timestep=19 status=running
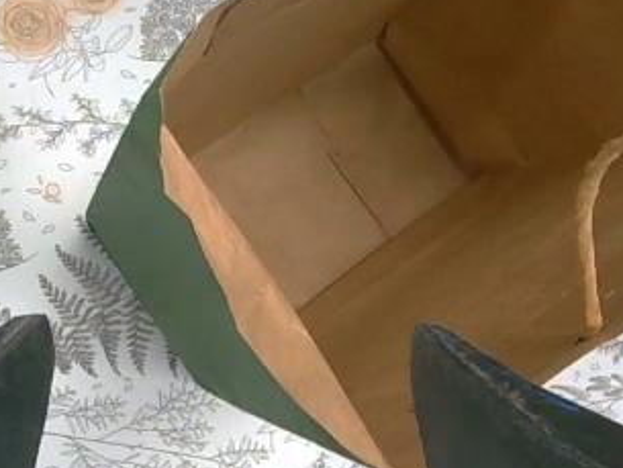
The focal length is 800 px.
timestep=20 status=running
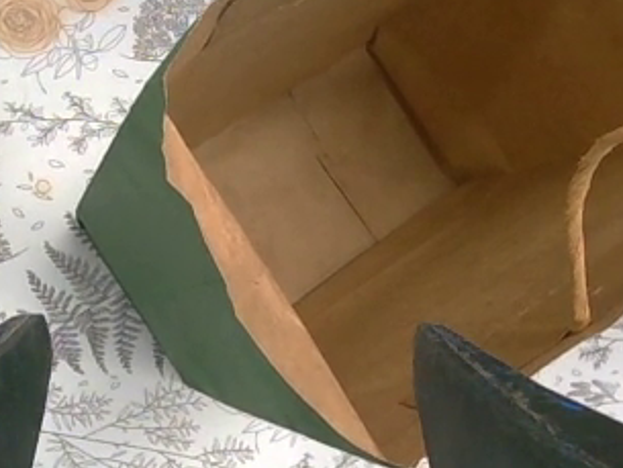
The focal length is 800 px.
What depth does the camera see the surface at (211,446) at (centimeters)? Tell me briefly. Roughly 43.8 cm.
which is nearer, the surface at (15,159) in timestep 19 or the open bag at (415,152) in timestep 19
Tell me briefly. the surface at (15,159) in timestep 19
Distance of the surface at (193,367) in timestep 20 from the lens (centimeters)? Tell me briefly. 36.7 cm or so.
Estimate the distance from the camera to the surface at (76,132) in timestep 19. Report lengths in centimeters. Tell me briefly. Its depth is about 42.6 cm.
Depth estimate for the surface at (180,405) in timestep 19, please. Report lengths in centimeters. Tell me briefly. 43.1 cm.
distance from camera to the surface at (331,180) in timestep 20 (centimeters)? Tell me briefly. Roughly 47.3 cm from the viewpoint.
